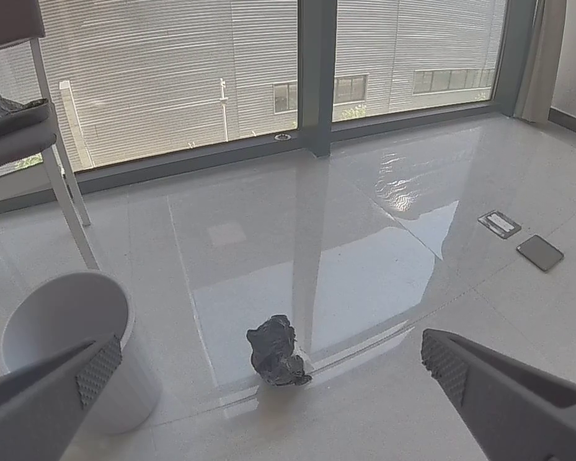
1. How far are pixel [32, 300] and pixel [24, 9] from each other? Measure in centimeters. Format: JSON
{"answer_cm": 69.1}
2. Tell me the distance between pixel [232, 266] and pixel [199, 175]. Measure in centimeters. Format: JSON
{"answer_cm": 50.7}
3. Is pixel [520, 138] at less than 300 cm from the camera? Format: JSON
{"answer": true}
